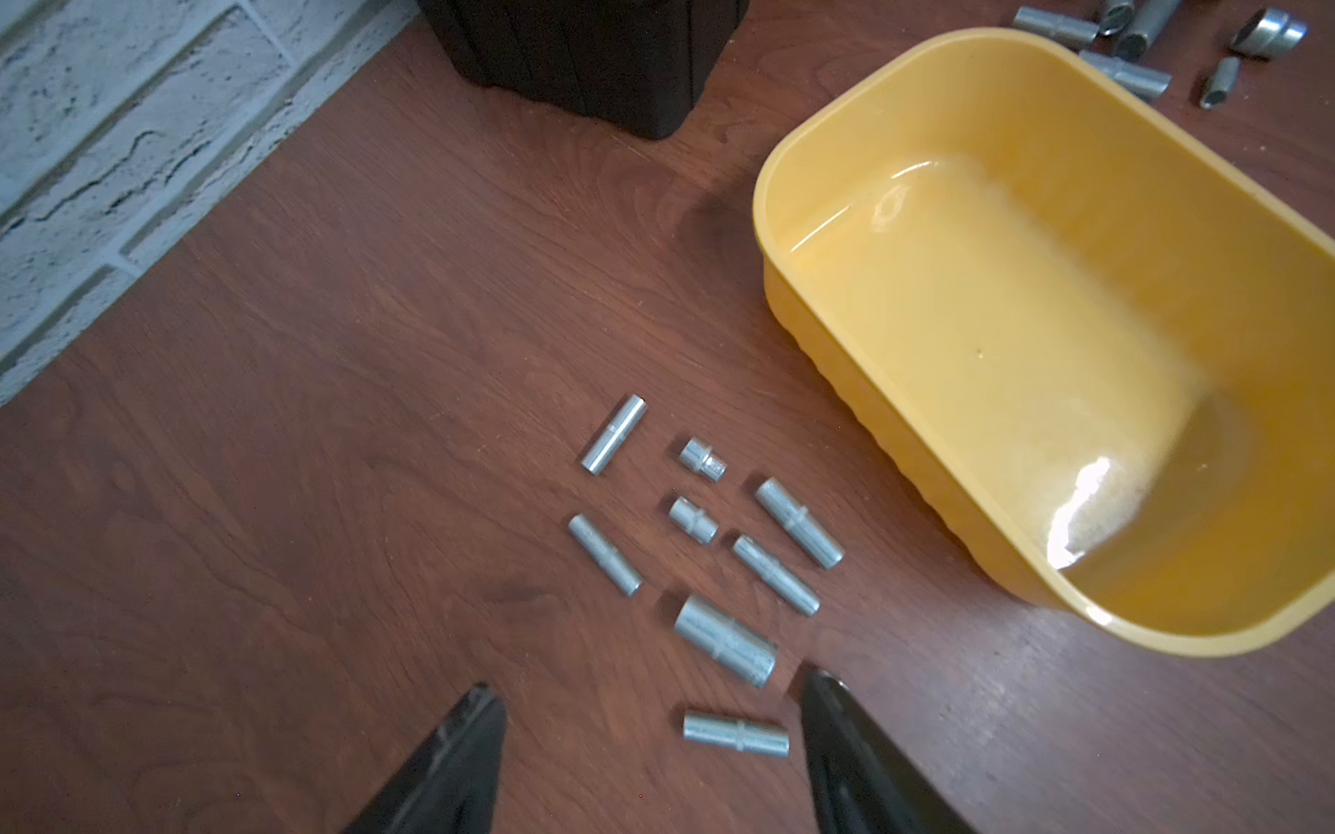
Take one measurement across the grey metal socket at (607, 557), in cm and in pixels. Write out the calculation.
Real size ≈ 4.7 cm
Opposite edges: (572, 518), (637, 589)
Size in pixels = √((637 - 572)² + (589 - 518)²) = 96 px
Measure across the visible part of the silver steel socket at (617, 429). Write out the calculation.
Real size ≈ 4.7 cm
Opposite edges: (588, 471), (640, 398)
Size in pixels = √((640 - 588)² + (471 - 398)²) = 90 px
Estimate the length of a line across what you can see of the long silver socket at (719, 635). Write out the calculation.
Real size ≈ 4.7 cm
Opposite edges: (681, 610), (772, 670)
Size in pixels = √((772 - 681)² + (670 - 610)²) = 109 px
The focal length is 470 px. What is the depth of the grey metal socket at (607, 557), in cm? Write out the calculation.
Distance from the camera = focal length · real size / size in pixels = 470 · 4.7 / 96 = 23.0 cm
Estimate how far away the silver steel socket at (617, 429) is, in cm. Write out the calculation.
Distance from the camera = focal length · real size / size in pixels = 470 · 4.7 / 90 = 24.5 cm
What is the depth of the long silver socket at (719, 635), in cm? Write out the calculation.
Distance from the camera = focal length · real size / size in pixels = 470 · 4.7 / 109 = 20.3 cm
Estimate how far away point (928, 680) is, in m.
0.212
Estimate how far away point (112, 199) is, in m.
0.321
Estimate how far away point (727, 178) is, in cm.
30.0
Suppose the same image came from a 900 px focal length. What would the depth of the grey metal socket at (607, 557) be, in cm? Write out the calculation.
Distance from the camera = focal length · real size / size in pixels = 900 · 4.7 / 96 = 44.1 cm
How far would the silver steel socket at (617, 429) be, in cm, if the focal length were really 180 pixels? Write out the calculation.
Distance from the camera = focal length · real size / size in pixels = 180 · 4.7 / 90 = 9.4 cm
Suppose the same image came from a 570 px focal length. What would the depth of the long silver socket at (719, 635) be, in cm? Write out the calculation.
Distance from the camera = focal length · real size / size in pixels = 570 · 4.7 / 109 = 24.6 cm
